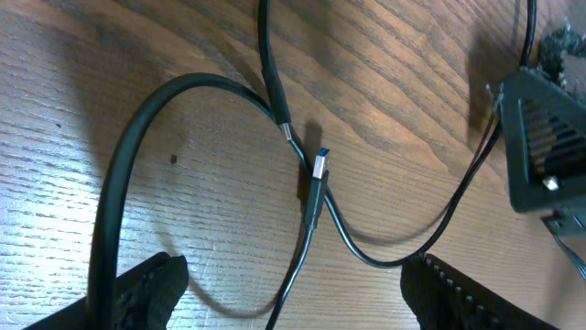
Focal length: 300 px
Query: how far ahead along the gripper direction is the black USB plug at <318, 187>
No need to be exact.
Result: 3 in or so.
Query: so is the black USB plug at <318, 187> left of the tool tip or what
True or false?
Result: false
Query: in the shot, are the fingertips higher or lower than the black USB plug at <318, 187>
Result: The fingertips are lower in the shot.
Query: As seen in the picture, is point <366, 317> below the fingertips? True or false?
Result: True.
